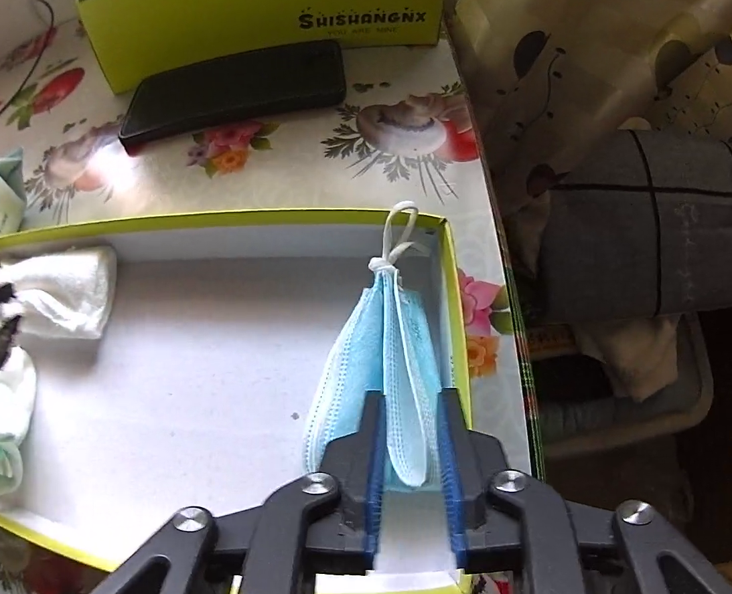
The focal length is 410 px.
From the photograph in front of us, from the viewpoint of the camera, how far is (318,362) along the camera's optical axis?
178 mm

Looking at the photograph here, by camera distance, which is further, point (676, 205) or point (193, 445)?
point (676, 205)

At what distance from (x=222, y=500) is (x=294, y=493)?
10.1cm

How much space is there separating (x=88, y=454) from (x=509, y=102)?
0.384m

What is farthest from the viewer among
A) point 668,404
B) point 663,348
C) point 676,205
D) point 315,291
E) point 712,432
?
point 712,432

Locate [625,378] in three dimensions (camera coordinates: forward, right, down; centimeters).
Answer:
(43.0, 31.9, 10.3)

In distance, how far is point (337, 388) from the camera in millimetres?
152

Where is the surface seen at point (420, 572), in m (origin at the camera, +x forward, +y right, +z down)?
(0.142, 0.020, 0.114)

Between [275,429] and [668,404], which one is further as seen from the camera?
[668,404]

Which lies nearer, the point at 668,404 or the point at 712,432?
the point at 668,404

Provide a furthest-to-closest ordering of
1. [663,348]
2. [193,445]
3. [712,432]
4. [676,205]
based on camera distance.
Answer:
1. [712,432]
2. [663,348]
3. [676,205]
4. [193,445]

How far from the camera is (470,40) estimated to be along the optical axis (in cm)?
27.5

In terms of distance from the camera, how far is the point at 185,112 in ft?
0.786

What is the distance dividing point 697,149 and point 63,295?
64.2 cm

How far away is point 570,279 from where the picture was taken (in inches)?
16.22

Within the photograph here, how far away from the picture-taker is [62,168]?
0.780 feet

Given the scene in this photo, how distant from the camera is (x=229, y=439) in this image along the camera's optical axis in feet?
0.540

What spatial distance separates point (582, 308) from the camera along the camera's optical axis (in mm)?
421

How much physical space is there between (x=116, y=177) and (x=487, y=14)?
0.952ft

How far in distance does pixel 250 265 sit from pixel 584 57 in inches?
11.39

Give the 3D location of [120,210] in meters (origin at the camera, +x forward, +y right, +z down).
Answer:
(0.218, -0.153, -0.053)

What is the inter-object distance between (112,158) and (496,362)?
275mm

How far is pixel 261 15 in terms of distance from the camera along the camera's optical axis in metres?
0.239
